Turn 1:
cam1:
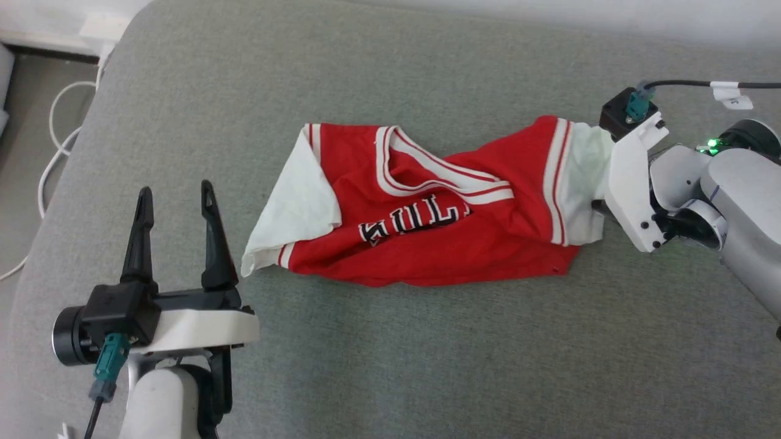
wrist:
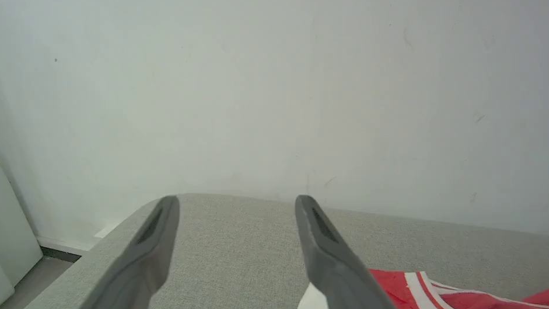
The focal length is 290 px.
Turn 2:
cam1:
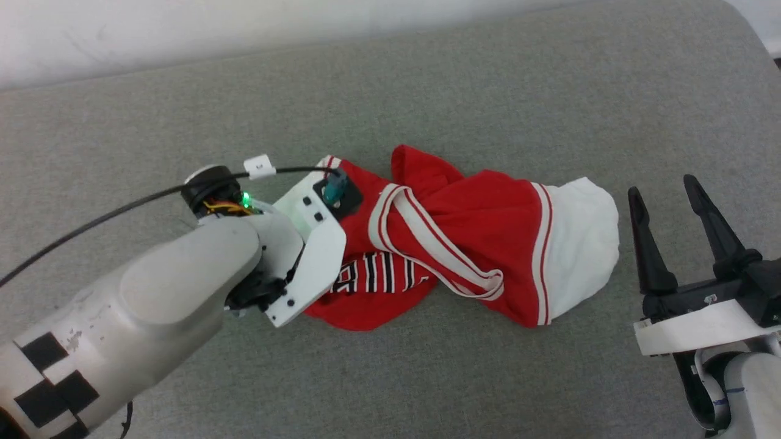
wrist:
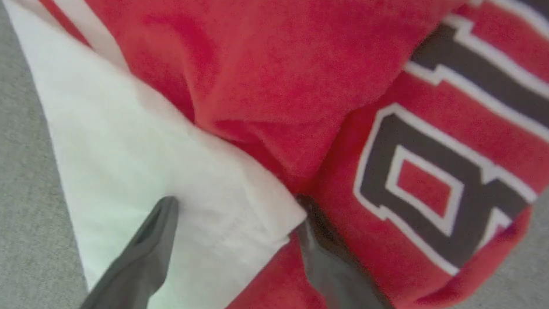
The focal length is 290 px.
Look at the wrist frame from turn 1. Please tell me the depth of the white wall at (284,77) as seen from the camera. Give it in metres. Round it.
0.47

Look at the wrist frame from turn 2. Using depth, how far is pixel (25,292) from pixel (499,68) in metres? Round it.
0.20

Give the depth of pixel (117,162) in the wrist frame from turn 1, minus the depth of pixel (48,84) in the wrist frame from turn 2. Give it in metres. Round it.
0.51

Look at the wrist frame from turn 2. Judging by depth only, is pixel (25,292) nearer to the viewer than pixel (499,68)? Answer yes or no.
no

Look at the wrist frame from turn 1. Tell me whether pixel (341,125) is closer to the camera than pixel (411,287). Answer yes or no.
no

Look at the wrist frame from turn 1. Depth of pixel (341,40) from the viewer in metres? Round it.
0.43

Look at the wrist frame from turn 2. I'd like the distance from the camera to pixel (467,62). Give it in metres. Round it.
0.07

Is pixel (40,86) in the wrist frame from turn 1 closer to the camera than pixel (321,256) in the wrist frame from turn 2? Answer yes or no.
no

